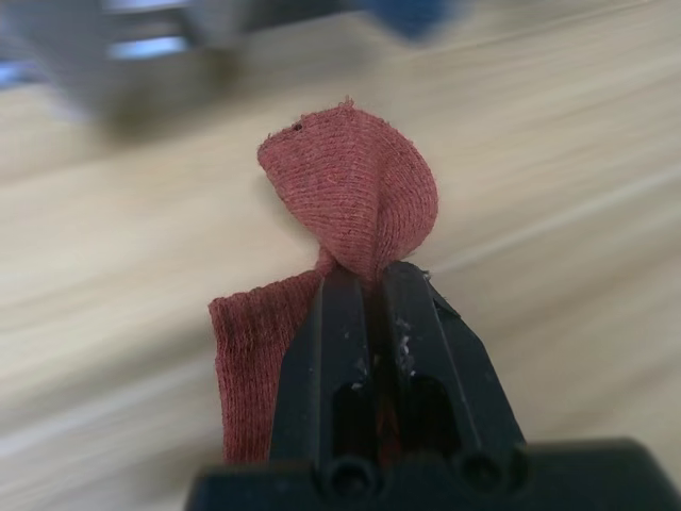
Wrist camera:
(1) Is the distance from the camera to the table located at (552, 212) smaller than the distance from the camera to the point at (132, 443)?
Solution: no
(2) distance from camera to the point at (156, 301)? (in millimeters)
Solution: 113
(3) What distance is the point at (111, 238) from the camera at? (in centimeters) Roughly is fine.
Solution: 12
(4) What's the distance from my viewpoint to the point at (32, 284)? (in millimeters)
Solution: 111
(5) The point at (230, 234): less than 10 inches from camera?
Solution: yes
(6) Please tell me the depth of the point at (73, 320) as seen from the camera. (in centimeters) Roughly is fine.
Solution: 11
